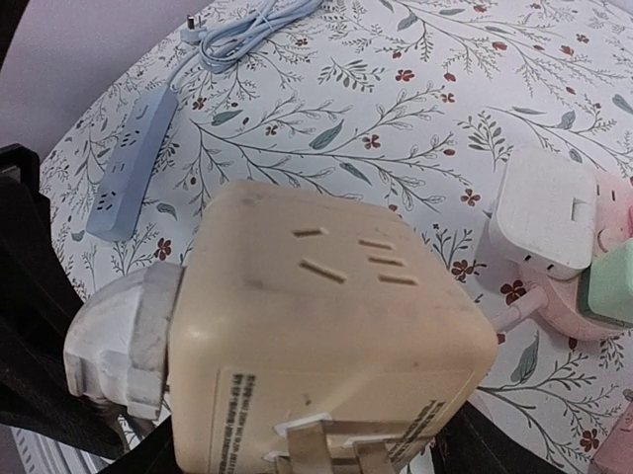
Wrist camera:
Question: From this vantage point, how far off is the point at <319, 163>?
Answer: approximately 25 cm

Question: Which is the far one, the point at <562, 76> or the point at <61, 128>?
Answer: the point at <61, 128>

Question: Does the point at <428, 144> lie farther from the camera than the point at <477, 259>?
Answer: yep

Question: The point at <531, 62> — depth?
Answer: approximately 24 cm

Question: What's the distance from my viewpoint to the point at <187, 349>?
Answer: approximately 5 cm

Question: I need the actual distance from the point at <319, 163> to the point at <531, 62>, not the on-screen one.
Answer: approximately 22 cm

